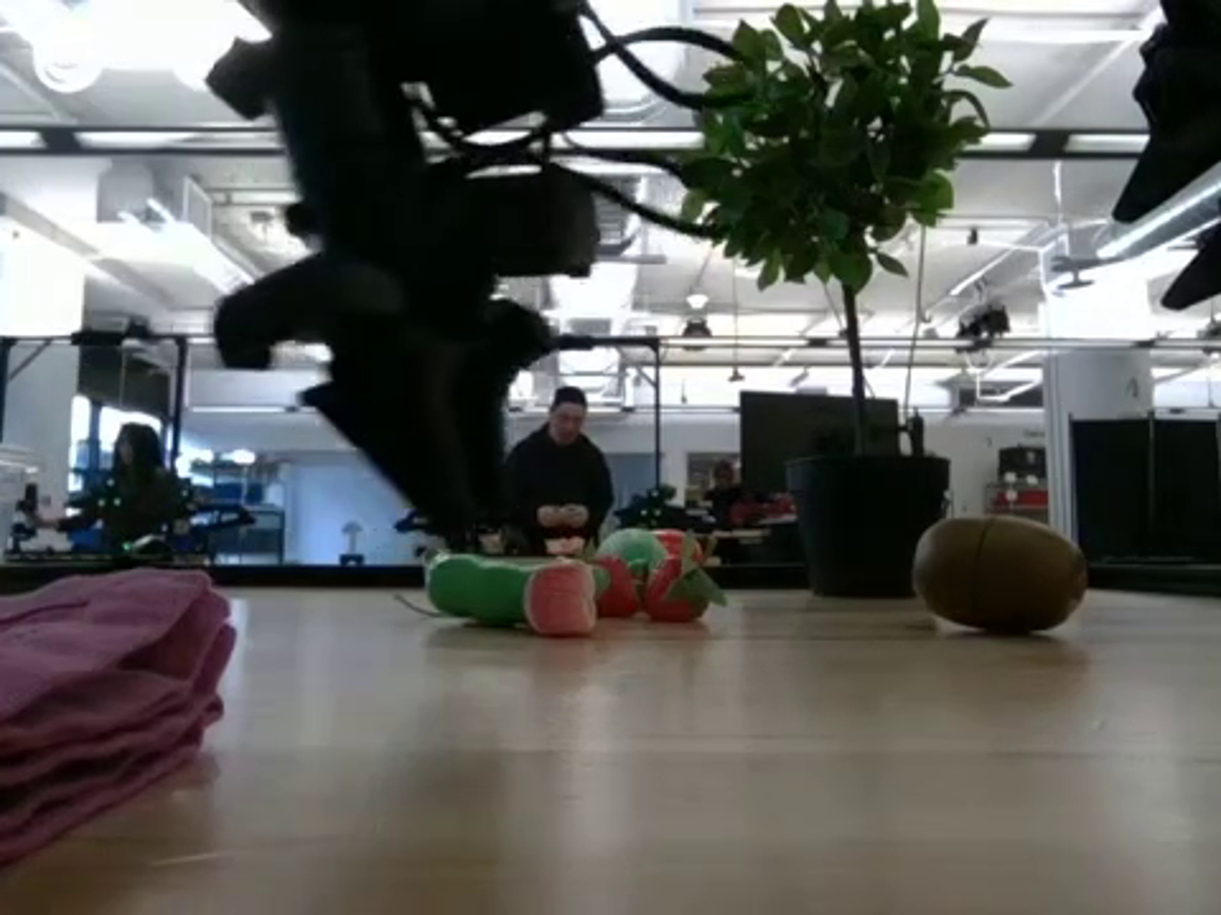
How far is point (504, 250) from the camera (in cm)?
29.9
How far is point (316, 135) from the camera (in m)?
0.314
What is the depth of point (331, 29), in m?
0.315
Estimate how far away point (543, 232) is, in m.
0.295
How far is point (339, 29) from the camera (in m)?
0.316
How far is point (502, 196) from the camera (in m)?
0.298
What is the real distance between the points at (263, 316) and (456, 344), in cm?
6.9
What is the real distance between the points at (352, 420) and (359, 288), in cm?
7.6
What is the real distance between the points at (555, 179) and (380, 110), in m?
0.080
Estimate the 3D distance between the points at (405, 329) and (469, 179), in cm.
6.4
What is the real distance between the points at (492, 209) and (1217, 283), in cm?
37.2
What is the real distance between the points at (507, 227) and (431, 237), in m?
0.028
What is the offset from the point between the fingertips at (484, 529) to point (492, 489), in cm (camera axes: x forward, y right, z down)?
1.5, 0.1, -1.6
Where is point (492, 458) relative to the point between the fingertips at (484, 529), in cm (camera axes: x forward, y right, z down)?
1.6, 0.1, -2.9
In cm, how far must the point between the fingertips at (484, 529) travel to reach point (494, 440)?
4.0
